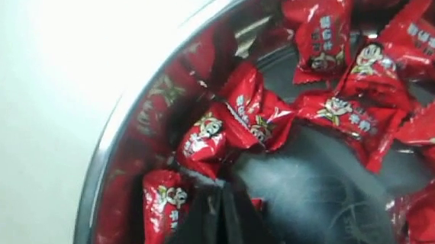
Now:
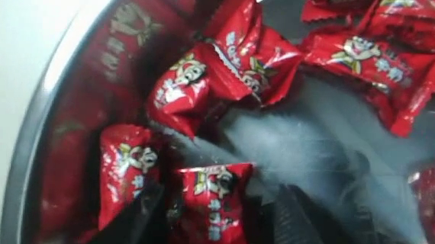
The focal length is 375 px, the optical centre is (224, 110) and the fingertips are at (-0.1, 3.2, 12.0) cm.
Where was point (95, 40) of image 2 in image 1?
[138, 106]
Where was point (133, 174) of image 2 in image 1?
[170, 209]
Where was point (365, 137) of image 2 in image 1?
[347, 174]
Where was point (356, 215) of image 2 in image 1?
[344, 235]
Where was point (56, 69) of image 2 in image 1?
[110, 130]
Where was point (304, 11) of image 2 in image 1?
[295, 76]
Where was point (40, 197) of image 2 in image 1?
[97, 231]
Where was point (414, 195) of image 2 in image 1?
[390, 218]
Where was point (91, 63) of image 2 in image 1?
[133, 123]
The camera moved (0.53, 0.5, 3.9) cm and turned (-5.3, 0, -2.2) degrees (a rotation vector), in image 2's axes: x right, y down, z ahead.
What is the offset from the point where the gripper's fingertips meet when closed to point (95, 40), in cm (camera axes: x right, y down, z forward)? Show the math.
Same point in image 1: (138, 106)
Lens distortion: small
With the camera's turn undone = (138, 106) rotated by (5.3, 0, 2.2) degrees = (138, 68)
Shift in x = 138 - 95 = 43 px
Pixels from centre = 138 - 224 = -86 px
Depth = (focal length · move right - pixels from centre · move ahead) / shift = (375 · 0.53 - (-86) · 3.9) / 43 = (198.75 - (-335.4)) / 43 = 534.15 / 43 = 12.4 cm
Right of the camera = (x - centre x) · depth / focal length = (95 - 224) · 12.4 / 375 = -4.3 cm
Down from the camera = (y - centre y) · depth / focal length = (40 - 110) · 12.4 / 375 = -2.3 cm
From the fingertips = (right, down, depth) - fingertips = (-4.3, -2.3, 12.4) - (-0.1, 3.2, 12.0) = (-4.2, -5.5, 0.4) cm
Between the fingers? no
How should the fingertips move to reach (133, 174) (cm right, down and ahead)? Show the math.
Same point in image 1: (170, 209)
Lens distortion: small
With the camera's turn undone = (170, 209) rotated by (5.3, 0, 2.2) degrees = (168, 171)
Shift in x = 168 - 133 = 35 px
Pixels from centre = 168 - 224 = -56 px
Depth = (focal length · move right - pixels from centre · move ahead) / shift = (375 · 0.53 - (-56) · 3.9) / 35 = (198.75 - (-218.4)) / 35 = 417.15 / 35 = 11.9 cm
Right of the camera = (x - centre x) · depth / focal length = (133 - 224) · 11.9 / 375 = -2.9 cm
Down from the camera = (y - centre y) · depth / focal length = (174 - 110) · 11.9 / 375 = 2.0 cm
From the fingertips = (right, down, depth) - fingertips = (-2.9, 2.0, 11.9) - (-0.1, 3.2, 12.0) = (-2.8, -1.2, -0.1) cm
Between the fingers? maybe
